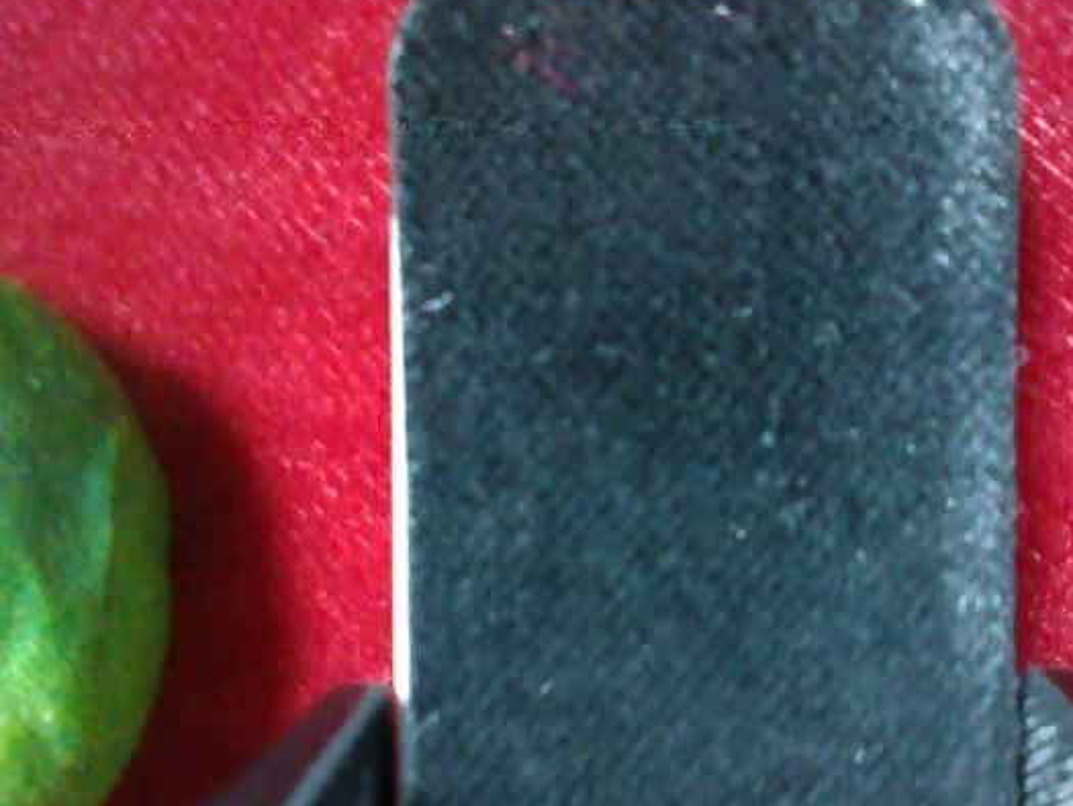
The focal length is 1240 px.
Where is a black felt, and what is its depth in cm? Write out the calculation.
Pixel: (710, 191)
Endpoints: (408, 448), (1011, 446)
Size in pixels = sqrt((1011 - 408)**2 + (448 - 446)**2) = 603 px
Actual size ~ 4.9 cm
Depth = focal length * actual size / size in pixels = 1240 * 4.9 / 603 = 10.1 cm
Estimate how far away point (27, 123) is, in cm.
15.4
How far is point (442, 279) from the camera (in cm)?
9.9
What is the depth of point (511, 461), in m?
0.100
